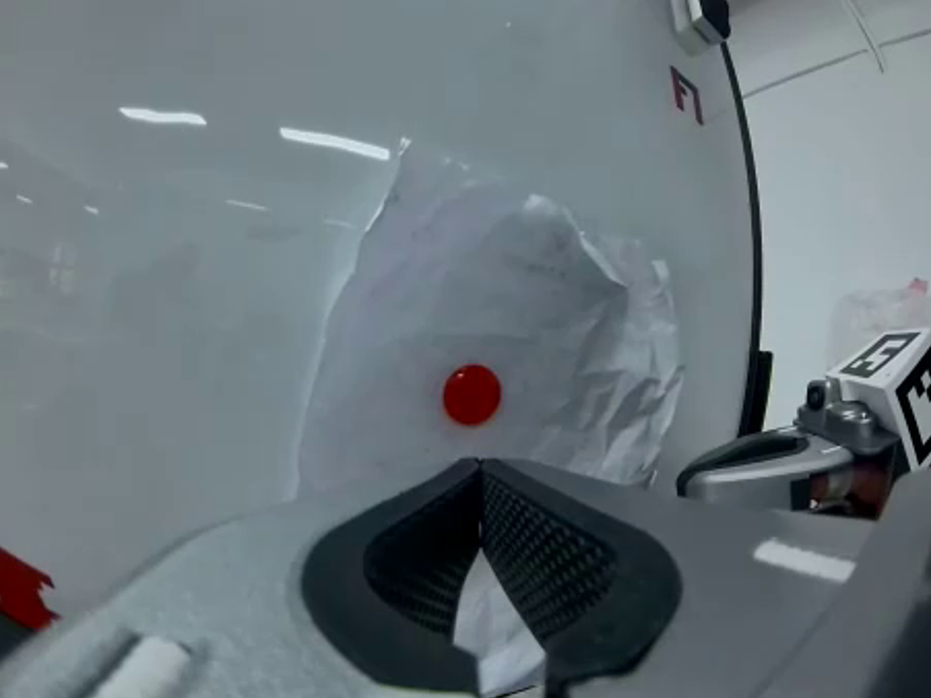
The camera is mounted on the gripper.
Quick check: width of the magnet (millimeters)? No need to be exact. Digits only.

30

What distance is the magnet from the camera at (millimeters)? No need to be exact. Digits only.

153

